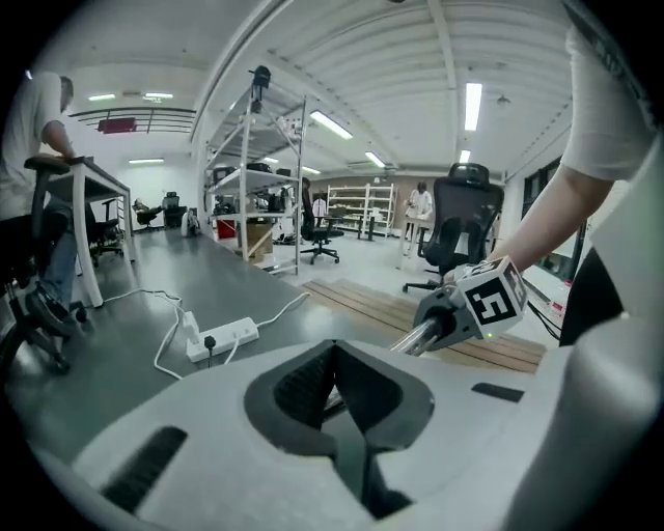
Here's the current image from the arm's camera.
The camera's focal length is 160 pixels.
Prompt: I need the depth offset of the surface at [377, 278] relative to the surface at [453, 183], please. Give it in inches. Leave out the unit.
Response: 40.0

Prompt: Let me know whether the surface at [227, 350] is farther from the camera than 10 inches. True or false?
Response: True

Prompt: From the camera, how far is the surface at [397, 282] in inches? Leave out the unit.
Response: 70.5

